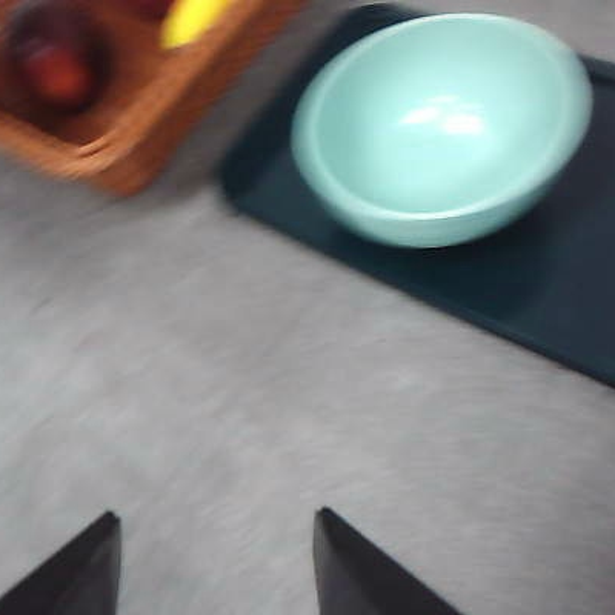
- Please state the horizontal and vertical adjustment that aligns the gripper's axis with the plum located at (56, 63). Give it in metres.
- Go 0.097 metres left and 0.091 metres up.
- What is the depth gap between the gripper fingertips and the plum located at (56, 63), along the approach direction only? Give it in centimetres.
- About 36.1 centimetres along the axis.
